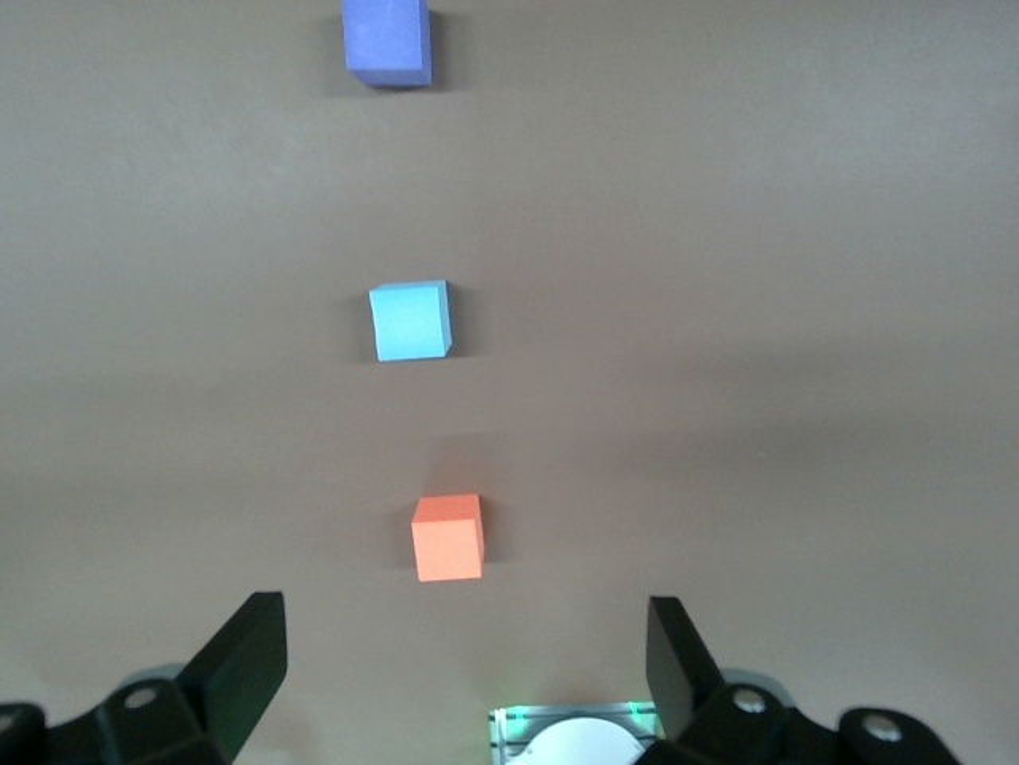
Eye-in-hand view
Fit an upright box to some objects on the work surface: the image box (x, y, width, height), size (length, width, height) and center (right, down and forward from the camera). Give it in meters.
1. orange cube: [412, 494, 72, 88], [0.069, 0.066, 0.055], [-0.058, 0.152, 0.620] m

